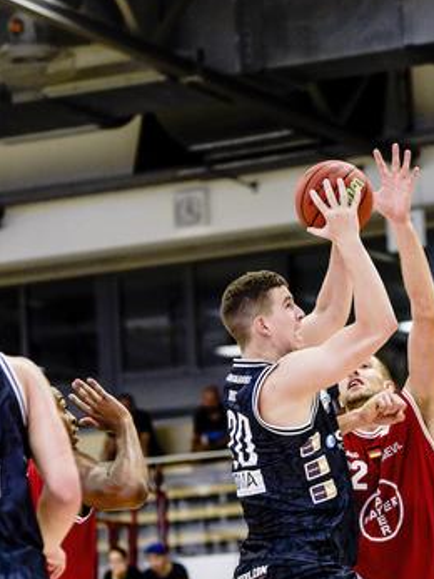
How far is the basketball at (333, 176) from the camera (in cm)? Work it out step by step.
Opposite edges: (295, 194), (373, 194)
True span ≈ 28.1 cm
Span in the image = 373 - 295 = 78 px
Focal length ≈ 1750 px
Depth = focal length * true span / span in the image = 1750 * 28.1 / 78 = 630.4 cm
